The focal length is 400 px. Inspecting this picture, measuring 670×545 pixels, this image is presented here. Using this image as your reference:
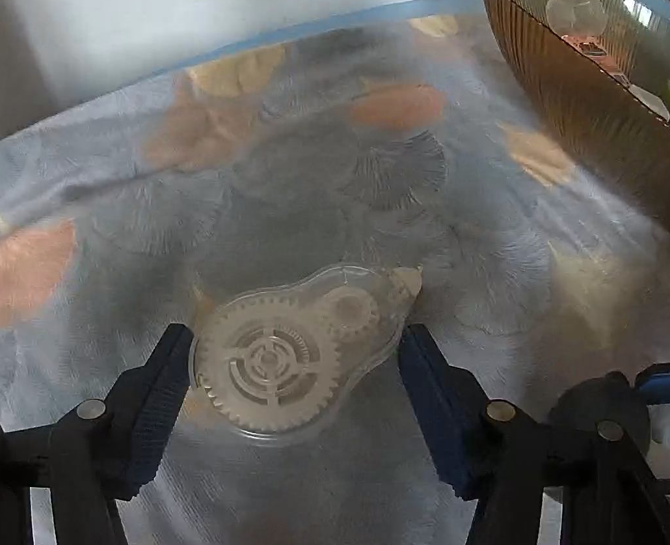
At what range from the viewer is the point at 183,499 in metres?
0.098

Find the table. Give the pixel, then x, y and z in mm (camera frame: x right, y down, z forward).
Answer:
(51,197), at (-106, -26, 121)

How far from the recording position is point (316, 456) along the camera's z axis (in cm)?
11.0

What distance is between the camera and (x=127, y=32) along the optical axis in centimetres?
17.5

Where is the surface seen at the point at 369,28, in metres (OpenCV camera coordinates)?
(0.026, -0.156, 0.224)

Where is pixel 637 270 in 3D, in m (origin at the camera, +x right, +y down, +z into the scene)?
(0.146, 0.004, 0.152)

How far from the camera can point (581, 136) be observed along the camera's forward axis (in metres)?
0.141

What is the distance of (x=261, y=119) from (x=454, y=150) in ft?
0.302

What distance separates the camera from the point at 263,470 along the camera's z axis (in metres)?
0.107

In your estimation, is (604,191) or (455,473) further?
(604,191)

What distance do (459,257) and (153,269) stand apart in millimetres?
112

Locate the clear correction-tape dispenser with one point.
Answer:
[295,360]

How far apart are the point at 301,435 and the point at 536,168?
16.3 centimetres

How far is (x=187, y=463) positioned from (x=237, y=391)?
2.8 centimetres

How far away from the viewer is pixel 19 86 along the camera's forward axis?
0.499 ft

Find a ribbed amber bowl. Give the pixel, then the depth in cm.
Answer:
[591, 119], 12.7 cm

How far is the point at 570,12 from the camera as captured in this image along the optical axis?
22.3cm

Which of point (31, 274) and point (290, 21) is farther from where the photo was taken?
point (290, 21)

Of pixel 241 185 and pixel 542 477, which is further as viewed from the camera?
pixel 241 185

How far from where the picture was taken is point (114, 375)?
0.355 ft
